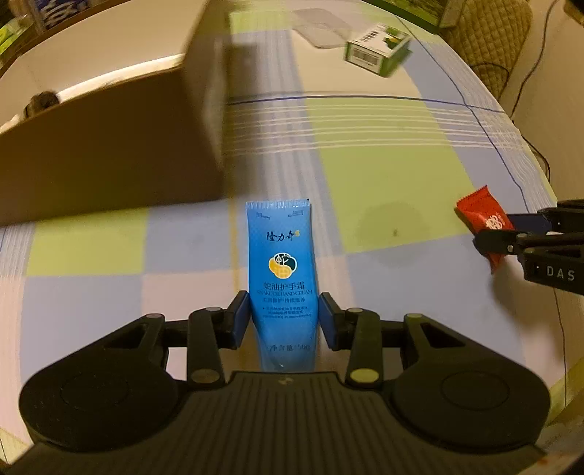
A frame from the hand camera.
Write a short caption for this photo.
Two grippers at work over a plaid tablecloth

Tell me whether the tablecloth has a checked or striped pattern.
Yes, it does.

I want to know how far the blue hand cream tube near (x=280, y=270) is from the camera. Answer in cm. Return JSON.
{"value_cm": 15.4}

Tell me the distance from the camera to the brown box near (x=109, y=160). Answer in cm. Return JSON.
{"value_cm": 14.1}

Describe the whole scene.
A black gripper holds a blue packet with a round yellow emblem above a table covered in a pastel plaid cloth. A brown box stands at the upper left, and a small green and white box lies near the far edge. On the right, another black gripper holds a small red item.

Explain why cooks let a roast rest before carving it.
Resting helps the meat hold on to its juices, so it stays moist when sliced.

